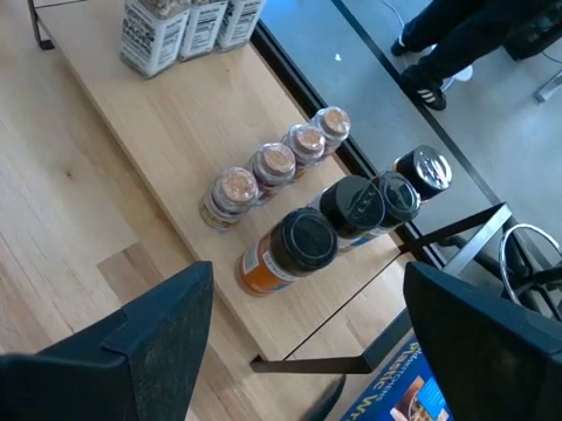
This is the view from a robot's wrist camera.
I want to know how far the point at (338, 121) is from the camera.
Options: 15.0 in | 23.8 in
15.0 in
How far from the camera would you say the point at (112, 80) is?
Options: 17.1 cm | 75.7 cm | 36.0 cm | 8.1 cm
36.0 cm
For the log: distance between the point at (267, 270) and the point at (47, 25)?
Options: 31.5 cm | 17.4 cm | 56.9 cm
31.5 cm
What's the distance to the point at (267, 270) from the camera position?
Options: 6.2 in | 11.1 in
11.1 in
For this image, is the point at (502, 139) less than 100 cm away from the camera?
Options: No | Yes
No
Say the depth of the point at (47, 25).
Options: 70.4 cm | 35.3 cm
35.3 cm
